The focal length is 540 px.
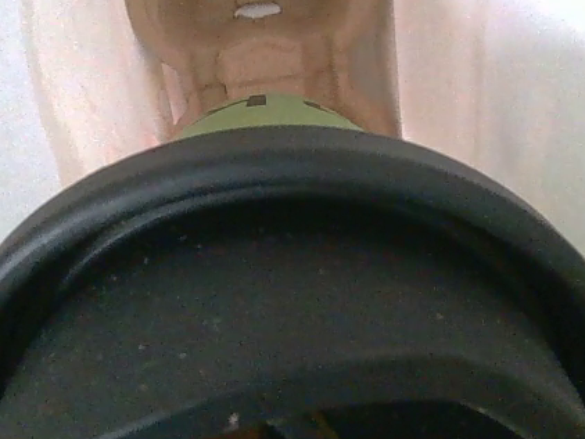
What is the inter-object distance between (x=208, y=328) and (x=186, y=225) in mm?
14

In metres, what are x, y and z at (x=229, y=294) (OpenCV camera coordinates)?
(-0.006, 0.007, 0.053)

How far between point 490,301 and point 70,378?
44 millimetres

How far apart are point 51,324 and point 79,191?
0.016 m

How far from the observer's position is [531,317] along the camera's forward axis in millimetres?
65

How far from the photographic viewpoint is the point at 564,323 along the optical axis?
0.067 metres

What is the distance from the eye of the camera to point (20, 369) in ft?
0.195

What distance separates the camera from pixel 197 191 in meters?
0.058

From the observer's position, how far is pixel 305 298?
2.05 inches

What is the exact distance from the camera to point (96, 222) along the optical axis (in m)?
0.058

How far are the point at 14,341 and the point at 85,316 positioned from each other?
13mm

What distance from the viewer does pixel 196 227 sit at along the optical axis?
0.197 ft

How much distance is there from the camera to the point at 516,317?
61mm

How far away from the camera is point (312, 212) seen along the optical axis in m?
0.060

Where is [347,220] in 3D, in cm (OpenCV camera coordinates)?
(0.6, 0.0, 6.0)

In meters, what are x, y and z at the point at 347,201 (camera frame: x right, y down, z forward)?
(0.006, -0.002, 0.059)

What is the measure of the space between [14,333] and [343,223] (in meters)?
0.041
